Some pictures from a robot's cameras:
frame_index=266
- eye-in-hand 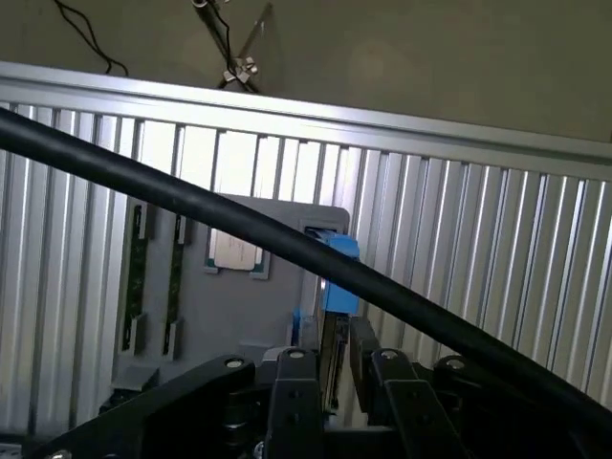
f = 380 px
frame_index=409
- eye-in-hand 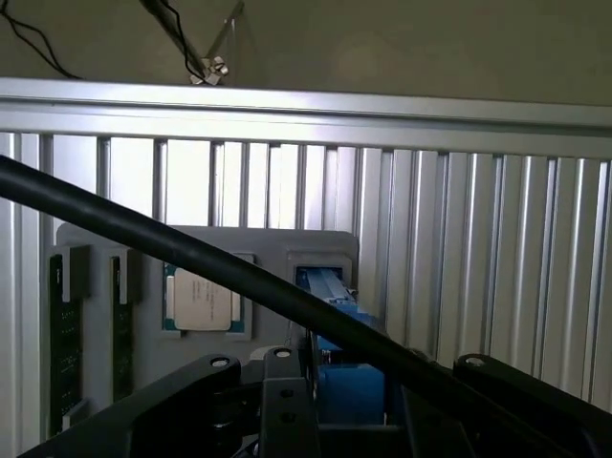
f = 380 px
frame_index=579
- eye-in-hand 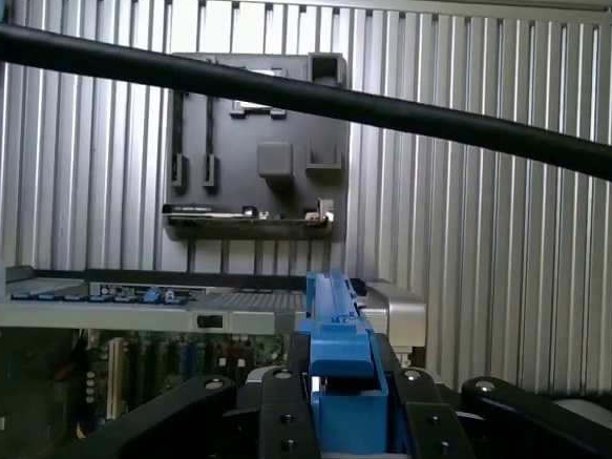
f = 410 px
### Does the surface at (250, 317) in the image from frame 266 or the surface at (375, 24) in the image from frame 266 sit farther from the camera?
The surface at (375, 24) in the image from frame 266

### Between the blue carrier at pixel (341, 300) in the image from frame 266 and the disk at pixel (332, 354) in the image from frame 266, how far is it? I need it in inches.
1.3 inches

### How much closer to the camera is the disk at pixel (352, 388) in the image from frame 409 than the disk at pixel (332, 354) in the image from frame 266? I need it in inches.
4.1 inches

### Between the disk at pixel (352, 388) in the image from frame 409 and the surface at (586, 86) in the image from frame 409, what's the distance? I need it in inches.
53.8 inches

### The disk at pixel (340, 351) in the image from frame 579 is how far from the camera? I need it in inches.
4.6 inches

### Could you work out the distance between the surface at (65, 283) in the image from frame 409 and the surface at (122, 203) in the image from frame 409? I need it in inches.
2.5 inches

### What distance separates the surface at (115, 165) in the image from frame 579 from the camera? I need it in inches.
18.9 inches

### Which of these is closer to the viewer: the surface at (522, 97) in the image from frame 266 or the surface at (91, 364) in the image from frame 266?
The surface at (91, 364) in the image from frame 266

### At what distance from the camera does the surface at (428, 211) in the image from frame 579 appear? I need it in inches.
19.5 inches

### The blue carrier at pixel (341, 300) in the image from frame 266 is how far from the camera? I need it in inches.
8.3 inches

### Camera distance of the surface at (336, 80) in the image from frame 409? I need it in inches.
42.3 inches

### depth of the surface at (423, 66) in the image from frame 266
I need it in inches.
46.4 inches

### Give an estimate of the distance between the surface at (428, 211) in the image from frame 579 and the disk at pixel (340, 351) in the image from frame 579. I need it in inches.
16.1 inches

